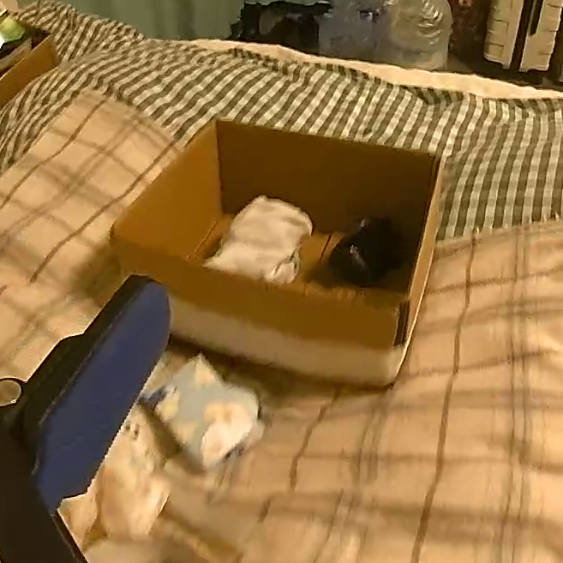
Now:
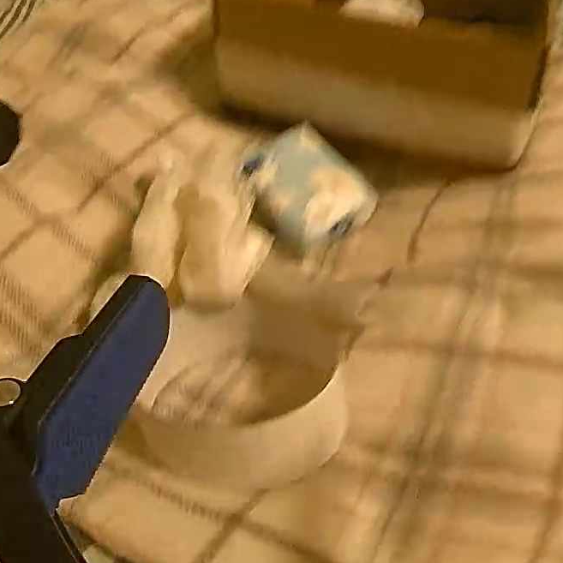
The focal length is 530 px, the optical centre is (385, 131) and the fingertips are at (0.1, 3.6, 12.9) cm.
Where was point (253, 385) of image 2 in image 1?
out of view
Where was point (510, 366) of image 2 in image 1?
out of view
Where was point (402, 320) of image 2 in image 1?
[276, 548]
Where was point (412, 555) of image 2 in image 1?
out of view
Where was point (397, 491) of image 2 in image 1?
out of view
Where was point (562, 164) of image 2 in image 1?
[437, 381]
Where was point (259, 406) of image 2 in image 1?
out of view
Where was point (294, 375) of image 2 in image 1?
out of view
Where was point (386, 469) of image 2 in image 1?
out of view
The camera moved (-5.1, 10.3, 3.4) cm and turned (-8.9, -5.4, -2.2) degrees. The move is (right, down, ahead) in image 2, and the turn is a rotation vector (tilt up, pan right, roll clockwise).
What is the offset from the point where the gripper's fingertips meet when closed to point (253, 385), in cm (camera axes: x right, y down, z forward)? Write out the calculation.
In image 1: out of view, so can't triangulate
Depth ≈ 19.3 cm
Right of the camera ≈ -5.4 cm
Down from the camera ≈ 10.3 cm
Offset = (right, down, depth) - fingertips = (-5.4, 10.3, 19.3) - (0.1, 3.6, 12.9) = (-5.5, 6.7, 6.4) cm
Is that point where the fingertips would close? no
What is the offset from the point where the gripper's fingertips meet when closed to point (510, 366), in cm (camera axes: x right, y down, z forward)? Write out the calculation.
In image 1: out of view, so can't triangulate
Depth ≈ 18.1 cm
Right of the camera ≈ 4.7 cm
Down from the camera ≈ 8.8 cm
Offset = (right, down, depth) - fingertips = (4.7, 8.8, 18.1) - (0.1, 3.6, 12.9) = (4.6, 5.2, 5.2) cm
Is that point where the fingertips would close? no
